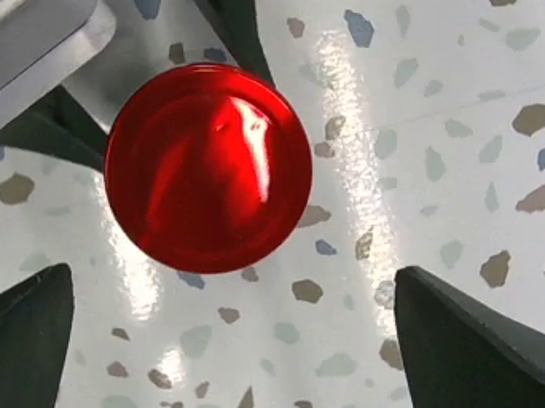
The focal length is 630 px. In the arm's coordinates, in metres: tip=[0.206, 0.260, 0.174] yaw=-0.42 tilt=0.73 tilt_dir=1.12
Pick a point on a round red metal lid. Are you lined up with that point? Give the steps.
Round red metal lid: at (209, 163)
Going straight down, the gripper lands at: (230, 243)
Gap right in the picture ≈ -0.006 m
Gap up in the picture ≈ 0.025 m
Picture right, in the arm's axes = (cos(yaw), sin(yaw)) = (cos(-0.42), sin(-0.42)) = (0.913, -0.408)
Picture up, in the arm's axes = (-sin(yaw), cos(yaw)) = (0.408, 0.913)
Move = gap right * picture right + gap up * picture up = -0.006 * (0.913, -0.408) + 0.025 * (0.408, 0.913) = (0.005, 0.025) m
Goal = tip + move = (0.206, 0.260) + (0.005, 0.025) = (0.211, 0.285) m
Length of the move = sqrt(0.005^2 + 0.025^2) = 0.025 m
Lined up (within 0.02 m)? 0.025 >= 0.02, so no
